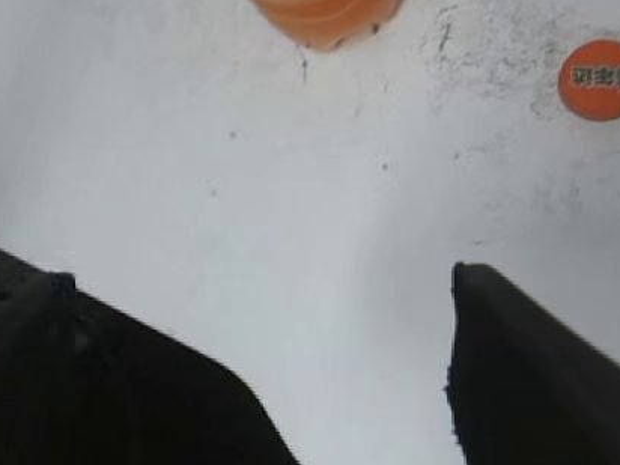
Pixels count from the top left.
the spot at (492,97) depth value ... 28.8 centimetres
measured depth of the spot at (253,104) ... 31.4 centimetres
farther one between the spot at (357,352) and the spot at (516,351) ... the spot at (357,352)
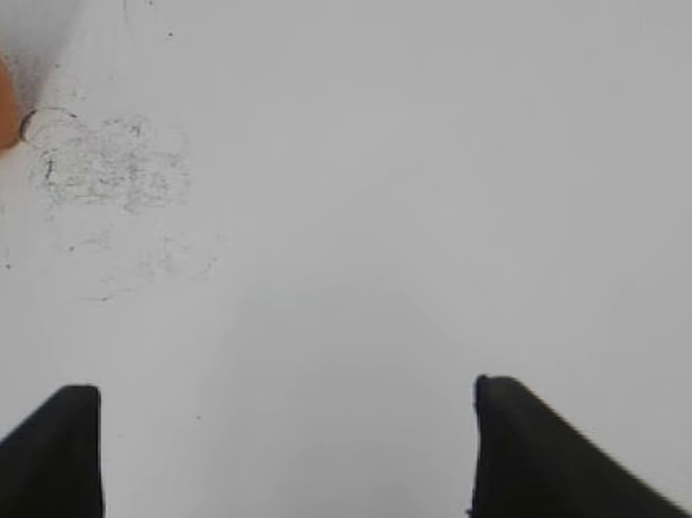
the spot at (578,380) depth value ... 35.8 centimetres
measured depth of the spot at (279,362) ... 34.3 centimetres
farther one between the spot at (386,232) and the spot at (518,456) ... the spot at (386,232)
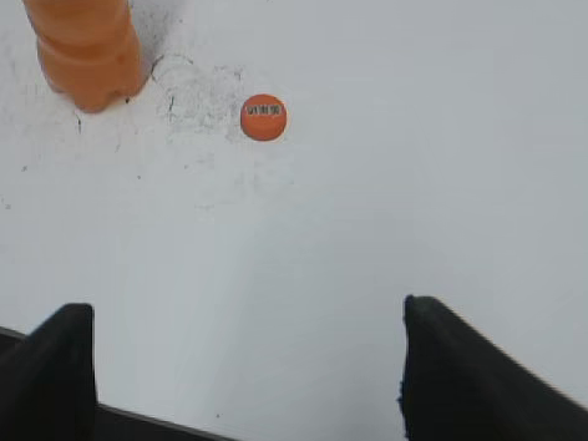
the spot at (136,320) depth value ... 31.5 centimetres
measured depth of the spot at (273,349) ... 31.4 centimetres
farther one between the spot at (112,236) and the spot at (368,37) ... the spot at (368,37)
